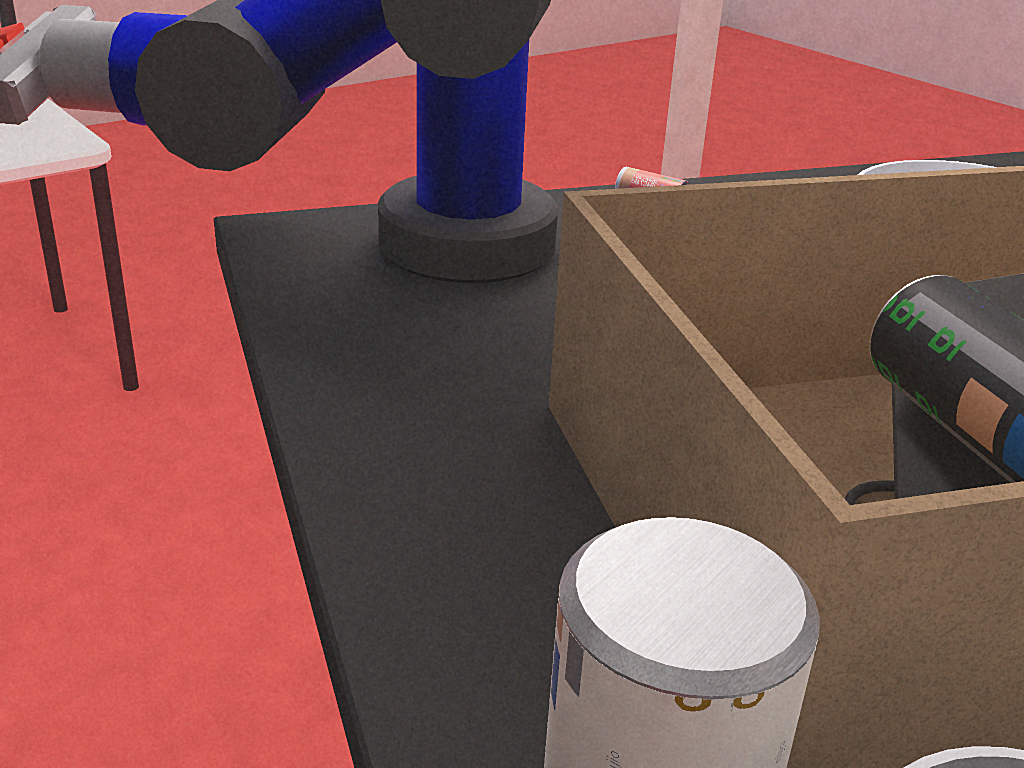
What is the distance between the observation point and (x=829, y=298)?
59.1cm

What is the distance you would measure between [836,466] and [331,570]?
9.87 inches

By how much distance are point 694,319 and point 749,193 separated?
71 mm

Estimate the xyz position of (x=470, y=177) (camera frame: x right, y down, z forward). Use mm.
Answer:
(-26, -130, 700)

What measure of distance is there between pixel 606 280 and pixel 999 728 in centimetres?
22.9

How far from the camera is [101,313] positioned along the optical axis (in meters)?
2.309

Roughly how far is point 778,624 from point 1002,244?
1.347 feet

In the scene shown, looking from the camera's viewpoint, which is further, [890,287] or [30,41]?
[30,41]

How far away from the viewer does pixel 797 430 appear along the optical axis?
572 millimetres

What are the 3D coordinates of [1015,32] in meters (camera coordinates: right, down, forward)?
(1.758, -1.227, 3.880)

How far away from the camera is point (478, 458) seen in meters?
0.543

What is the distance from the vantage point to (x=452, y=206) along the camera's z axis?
2.334ft

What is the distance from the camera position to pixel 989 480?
470mm

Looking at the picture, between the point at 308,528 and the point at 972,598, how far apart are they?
275 mm

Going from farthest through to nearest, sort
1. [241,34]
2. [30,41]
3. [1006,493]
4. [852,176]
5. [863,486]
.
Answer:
1. [30,41]
2. [241,34]
3. [852,176]
4. [863,486]
5. [1006,493]

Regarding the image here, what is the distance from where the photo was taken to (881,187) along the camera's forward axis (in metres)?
0.564

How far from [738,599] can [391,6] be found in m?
0.468

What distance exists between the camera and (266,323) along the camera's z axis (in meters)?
0.654

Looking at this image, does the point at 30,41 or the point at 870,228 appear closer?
the point at 870,228

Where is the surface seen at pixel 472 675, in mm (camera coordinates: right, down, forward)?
(-15, 110, 419)

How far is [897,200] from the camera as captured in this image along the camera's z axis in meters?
0.571

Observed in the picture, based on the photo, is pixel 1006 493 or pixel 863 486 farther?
pixel 863 486

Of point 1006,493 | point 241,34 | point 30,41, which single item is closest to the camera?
point 1006,493
